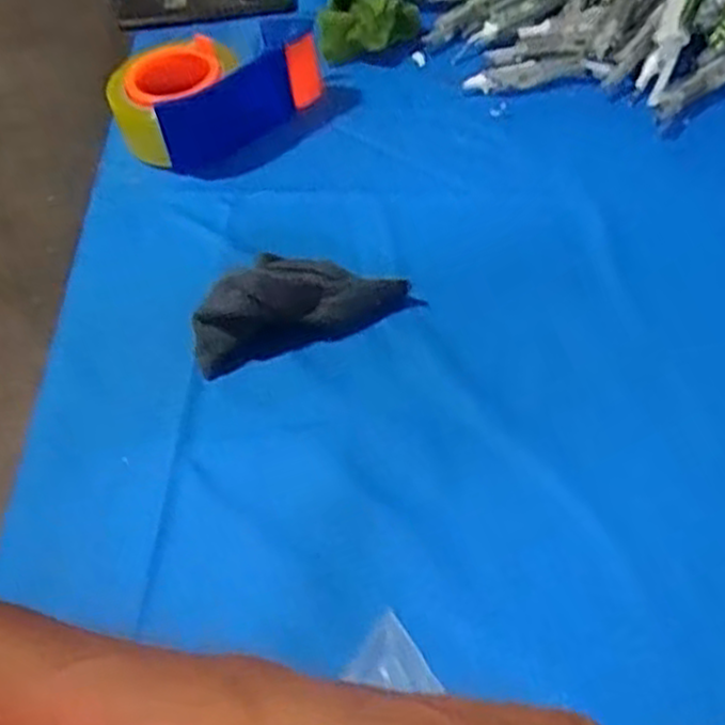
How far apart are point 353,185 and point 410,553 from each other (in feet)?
0.953

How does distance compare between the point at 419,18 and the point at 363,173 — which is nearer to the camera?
the point at 363,173

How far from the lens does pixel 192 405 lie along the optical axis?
19.73 inches

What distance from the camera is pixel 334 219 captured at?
596 mm

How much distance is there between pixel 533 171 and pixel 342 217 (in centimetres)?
14.0

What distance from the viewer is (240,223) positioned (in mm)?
588

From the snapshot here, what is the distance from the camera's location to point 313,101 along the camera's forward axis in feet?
2.245

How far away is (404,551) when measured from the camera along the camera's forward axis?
1.465ft

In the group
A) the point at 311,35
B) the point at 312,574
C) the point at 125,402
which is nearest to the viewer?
the point at 312,574

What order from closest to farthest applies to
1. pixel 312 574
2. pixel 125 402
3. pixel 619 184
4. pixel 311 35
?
pixel 312 574 < pixel 125 402 < pixel 619 184 < pixel 311 35

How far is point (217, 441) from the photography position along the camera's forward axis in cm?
48.5

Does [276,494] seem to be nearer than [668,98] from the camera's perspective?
Yes

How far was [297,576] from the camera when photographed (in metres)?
0.441

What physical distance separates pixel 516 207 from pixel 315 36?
0.707 ft

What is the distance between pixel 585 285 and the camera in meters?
0.563

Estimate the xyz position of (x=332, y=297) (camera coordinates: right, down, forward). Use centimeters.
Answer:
(-1.9, -4.1, 52.2)

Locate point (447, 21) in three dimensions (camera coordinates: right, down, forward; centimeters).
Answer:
(7.2, -28.8, 71.4)

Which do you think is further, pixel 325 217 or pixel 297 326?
pixel 325 217

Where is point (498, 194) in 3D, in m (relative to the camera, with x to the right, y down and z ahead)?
(0.096, -0.119, 0.598)

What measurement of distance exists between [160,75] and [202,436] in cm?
30.9

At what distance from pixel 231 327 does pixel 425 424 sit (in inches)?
5.26

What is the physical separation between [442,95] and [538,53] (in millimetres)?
84

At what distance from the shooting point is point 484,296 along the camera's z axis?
0.572 meters
